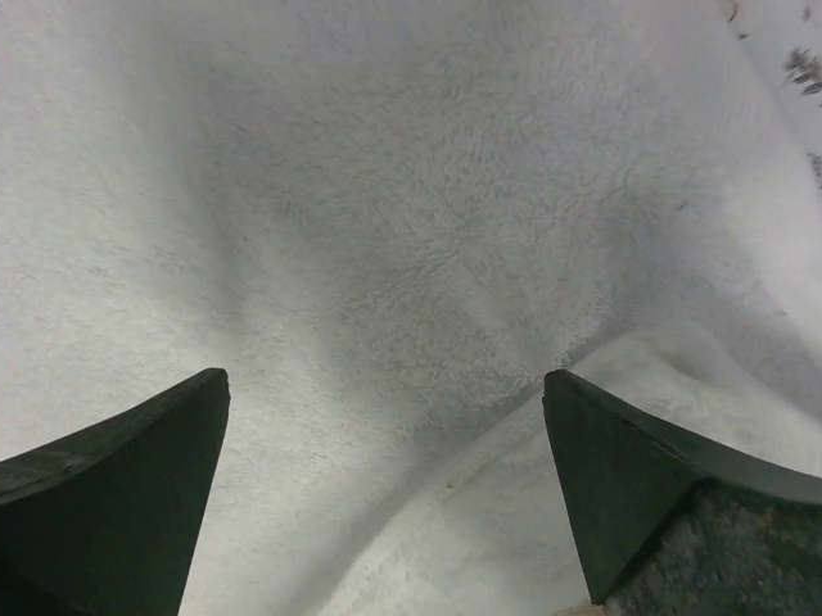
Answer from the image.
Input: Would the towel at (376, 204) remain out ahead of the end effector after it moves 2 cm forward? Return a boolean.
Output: true
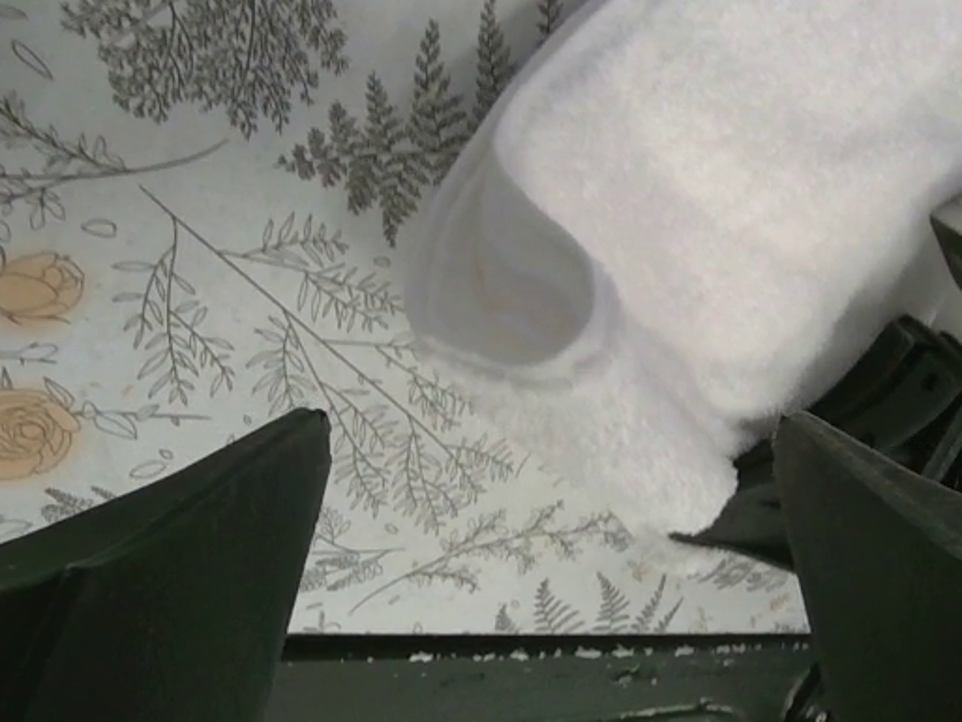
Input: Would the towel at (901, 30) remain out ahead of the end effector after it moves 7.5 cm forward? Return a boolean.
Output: true
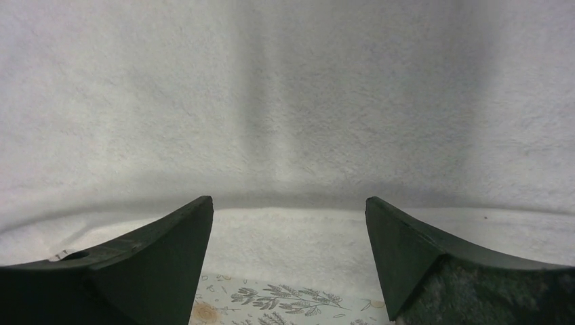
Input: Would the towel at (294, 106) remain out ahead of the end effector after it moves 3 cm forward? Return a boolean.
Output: true
